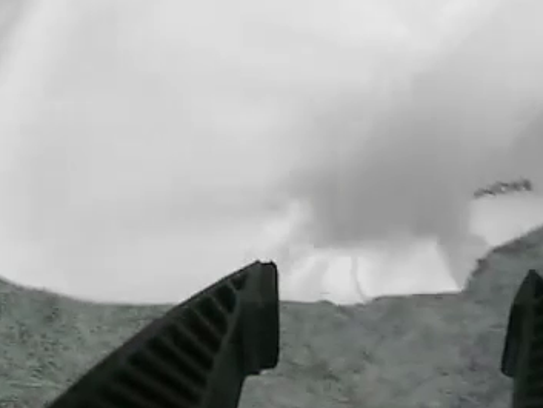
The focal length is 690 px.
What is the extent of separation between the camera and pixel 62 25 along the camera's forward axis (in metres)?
0.137

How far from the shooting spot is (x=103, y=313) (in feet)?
0.635

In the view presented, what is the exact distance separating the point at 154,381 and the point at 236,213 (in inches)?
2.62

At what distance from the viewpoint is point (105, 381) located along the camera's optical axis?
0.098m

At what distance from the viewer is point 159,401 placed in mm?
96

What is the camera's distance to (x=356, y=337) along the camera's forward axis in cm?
18.6

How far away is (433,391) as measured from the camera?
0.646ft

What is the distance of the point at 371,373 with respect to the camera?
0.195 metres

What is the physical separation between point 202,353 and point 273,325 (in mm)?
21

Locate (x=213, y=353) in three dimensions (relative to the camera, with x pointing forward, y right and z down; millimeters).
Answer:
(108, -9, 23)

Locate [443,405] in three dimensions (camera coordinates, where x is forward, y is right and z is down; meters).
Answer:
(0.200, 0.050, 0.058)

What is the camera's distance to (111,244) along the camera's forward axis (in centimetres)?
17.2

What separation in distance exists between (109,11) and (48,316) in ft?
0.319

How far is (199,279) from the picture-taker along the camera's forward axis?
0.178 m

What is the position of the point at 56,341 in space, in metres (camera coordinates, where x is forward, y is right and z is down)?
(0.205, -0.061, 0.039)

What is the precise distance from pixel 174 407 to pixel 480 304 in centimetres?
9.9
